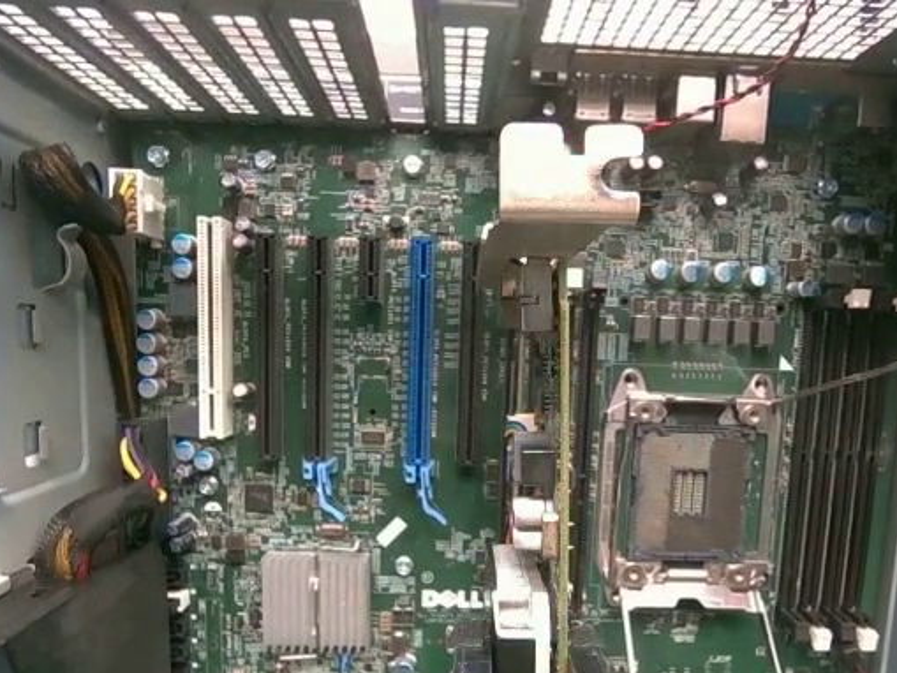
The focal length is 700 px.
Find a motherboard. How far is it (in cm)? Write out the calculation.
Position in the image: (370, 423)
Opposite edges: (172, 433), (896, 410)
Size in the image = √((896 − 172)² + (433 − 410)²) = 724 px
Physical size ≈ 30.5 cm
Depth = focal length × physical size / size in the image = 700 × 30.5 / 724 = 29.5 cm
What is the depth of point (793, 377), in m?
0.294
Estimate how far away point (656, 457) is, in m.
0.294
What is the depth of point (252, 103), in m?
0.247
